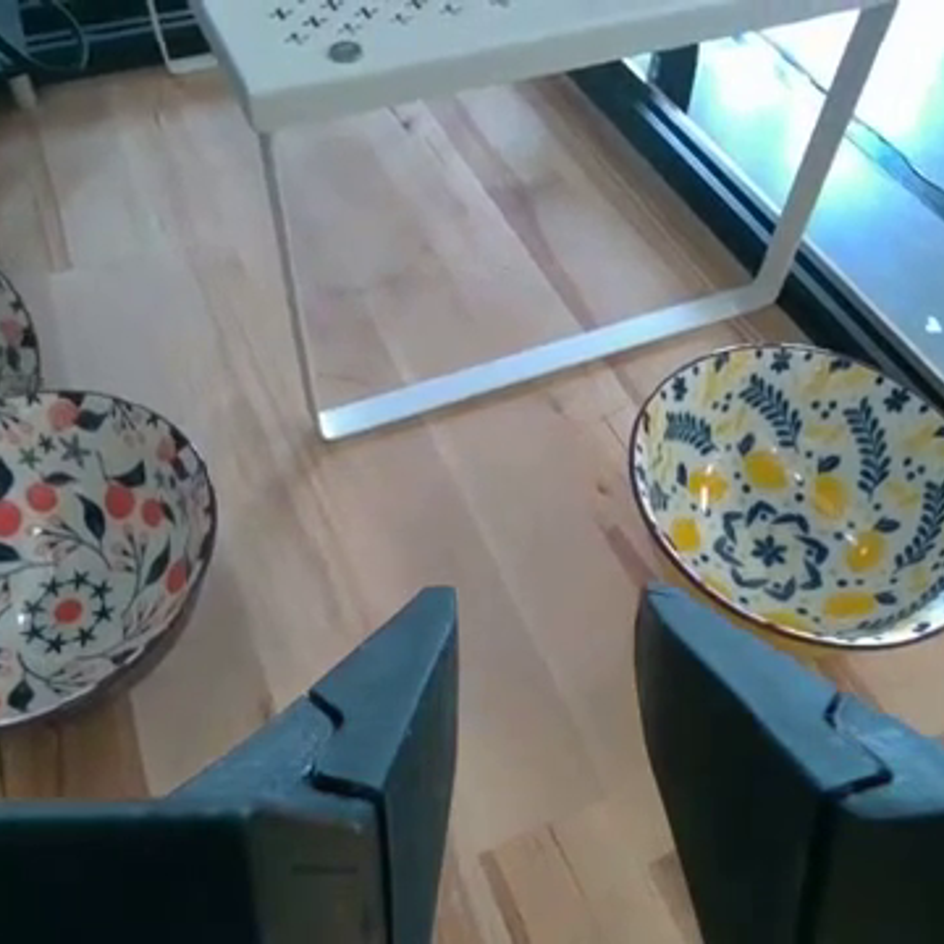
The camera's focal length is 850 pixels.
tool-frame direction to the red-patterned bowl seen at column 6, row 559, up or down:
down
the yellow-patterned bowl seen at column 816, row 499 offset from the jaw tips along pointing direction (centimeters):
20.3
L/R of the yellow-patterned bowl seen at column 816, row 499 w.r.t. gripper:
right
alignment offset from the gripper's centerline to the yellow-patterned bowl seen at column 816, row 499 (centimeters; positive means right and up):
11.8, -6.7
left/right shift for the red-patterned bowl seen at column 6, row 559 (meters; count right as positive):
-0.173
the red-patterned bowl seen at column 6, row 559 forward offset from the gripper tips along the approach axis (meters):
0.167
